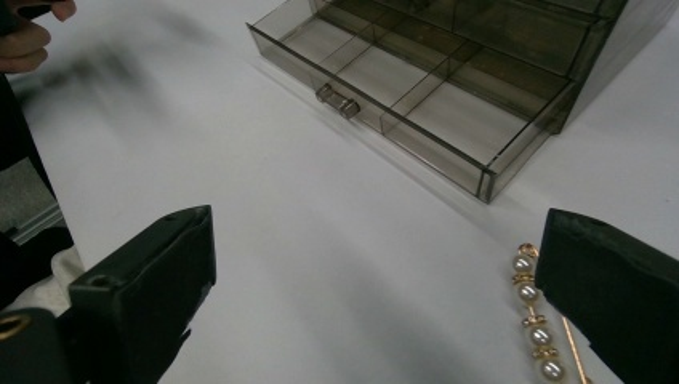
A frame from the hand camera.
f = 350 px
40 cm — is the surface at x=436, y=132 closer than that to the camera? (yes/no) yes
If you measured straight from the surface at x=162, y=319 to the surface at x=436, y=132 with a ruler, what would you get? 19.5 cm
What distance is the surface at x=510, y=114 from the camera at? 21.8 cm
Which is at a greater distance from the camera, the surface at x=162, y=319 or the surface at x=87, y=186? the surface at x=87, y=186
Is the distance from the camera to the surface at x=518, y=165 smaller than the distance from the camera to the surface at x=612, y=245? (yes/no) no
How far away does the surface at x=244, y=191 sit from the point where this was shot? 22.8 cm
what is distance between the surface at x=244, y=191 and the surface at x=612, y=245 19.8 cm
